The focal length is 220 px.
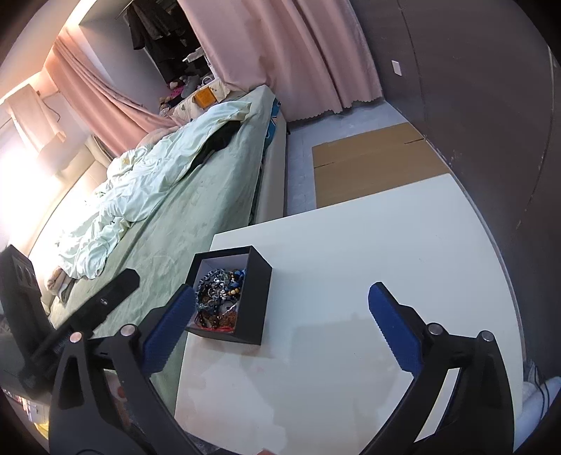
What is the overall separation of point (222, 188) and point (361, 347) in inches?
19.58

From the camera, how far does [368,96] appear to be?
4.337 feet

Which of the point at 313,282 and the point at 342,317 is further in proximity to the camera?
the point at 313,282

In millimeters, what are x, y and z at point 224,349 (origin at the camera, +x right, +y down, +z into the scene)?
(-77, 172, 253)

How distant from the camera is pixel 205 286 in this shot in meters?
0.30

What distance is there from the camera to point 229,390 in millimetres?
210

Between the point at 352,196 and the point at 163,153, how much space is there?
3.509 ft

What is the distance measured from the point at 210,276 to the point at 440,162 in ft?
3.55

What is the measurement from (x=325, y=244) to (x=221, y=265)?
159mm

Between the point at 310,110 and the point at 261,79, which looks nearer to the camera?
the point at 261,79

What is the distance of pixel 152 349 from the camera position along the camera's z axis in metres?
0.06

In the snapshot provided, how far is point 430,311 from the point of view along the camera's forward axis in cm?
17.6

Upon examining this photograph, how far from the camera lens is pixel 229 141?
0.77m

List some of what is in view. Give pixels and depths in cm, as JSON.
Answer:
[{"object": "jewelry", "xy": [219, 291], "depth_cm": 27.8}, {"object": "box", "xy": [256, 300], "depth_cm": 25.4}]

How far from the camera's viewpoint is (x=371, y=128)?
121.7cm

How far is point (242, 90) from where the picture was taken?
1288 mm

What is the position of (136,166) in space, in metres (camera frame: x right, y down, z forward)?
(-0.929, -0.376, 1.121)

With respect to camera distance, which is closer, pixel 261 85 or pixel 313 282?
pixel 313 282
